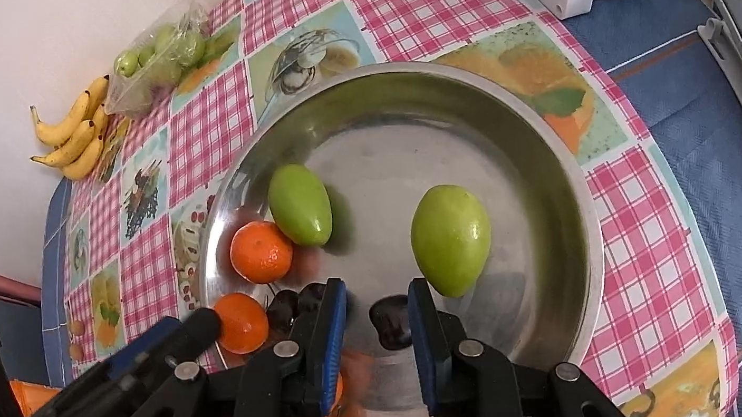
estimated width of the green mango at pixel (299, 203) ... 4 centimetres.
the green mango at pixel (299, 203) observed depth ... 18 centimetres.
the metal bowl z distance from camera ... 21 centimetres.
